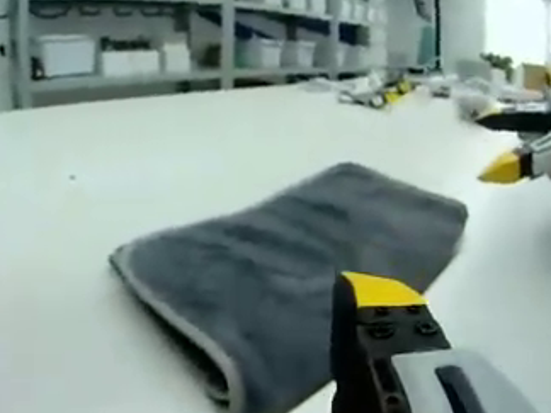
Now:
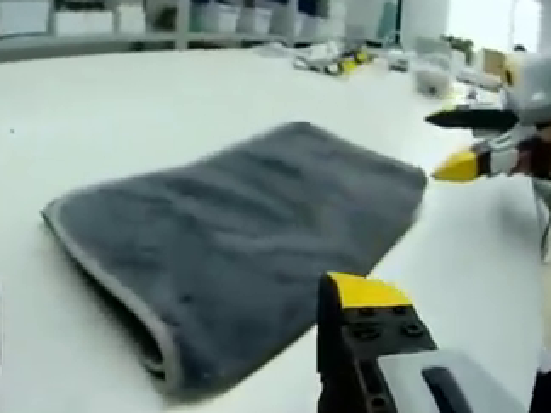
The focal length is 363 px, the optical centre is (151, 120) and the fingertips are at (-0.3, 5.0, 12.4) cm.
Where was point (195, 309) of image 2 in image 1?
[257, 345]
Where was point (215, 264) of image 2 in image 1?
[270, 304]
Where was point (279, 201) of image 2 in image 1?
[327, 243]
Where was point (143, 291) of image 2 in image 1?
[209, 329]
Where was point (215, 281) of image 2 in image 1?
[271, 319]
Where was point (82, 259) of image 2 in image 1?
[150, 300]
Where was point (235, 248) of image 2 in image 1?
[289, 289]
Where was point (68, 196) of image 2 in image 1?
[136, 242]
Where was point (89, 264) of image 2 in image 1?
[158, 305]
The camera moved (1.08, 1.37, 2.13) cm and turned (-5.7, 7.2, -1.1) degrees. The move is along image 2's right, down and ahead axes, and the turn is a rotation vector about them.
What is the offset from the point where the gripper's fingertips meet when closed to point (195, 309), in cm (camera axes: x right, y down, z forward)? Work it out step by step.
Match in image 1: (257, 345)
Lens distortion: too large to triangulate
Depth ~ 17.1 cm
Right of the camera ~ 2.3 cm
Down from the camera ~ 10.0 cm
Offset = (right, down, depth) - fingertips = (2.3, 10.0, 17.1) - (-0.3, 5.0, 12.4) = (2.6, 5.0, 4.7) cm
Would closing now pinch that exact spot? no
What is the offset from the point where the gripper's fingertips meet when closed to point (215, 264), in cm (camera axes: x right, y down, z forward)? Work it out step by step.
Match in image 1: (270, 304)
Lens distortion: too large to triangulate
Depth ~ 20.3 cm
Right of the camera ~ 3.8 cm
Down from the camera ~ 8.6 cm
Offset = (right, down, depth) - fingertips = (3.8, 8.6, 20.3) - (-0.3, 5.0, 12.4) = (4.1, 3.6, 7.9) cm
Would closing now pinch that exact spot? no
